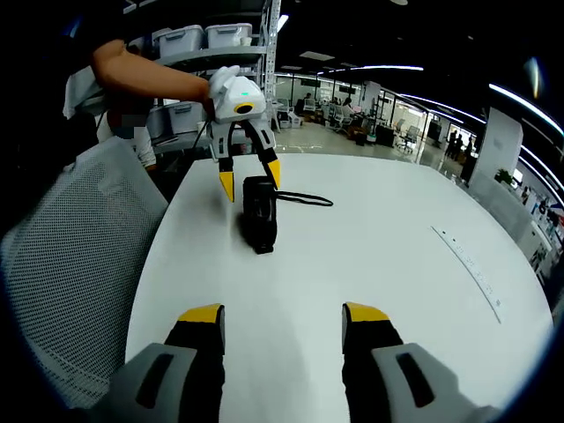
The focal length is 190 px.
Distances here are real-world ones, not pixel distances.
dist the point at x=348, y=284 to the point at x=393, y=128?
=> around 5.601 m
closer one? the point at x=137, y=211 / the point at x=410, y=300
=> the point at x=410, y=300
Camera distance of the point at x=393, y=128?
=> around 4.172 m
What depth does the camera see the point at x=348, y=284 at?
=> around 0.226 m
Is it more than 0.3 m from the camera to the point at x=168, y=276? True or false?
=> false
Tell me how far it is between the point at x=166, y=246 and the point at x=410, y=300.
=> around 0.375 m
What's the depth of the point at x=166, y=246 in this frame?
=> around 0.254 m
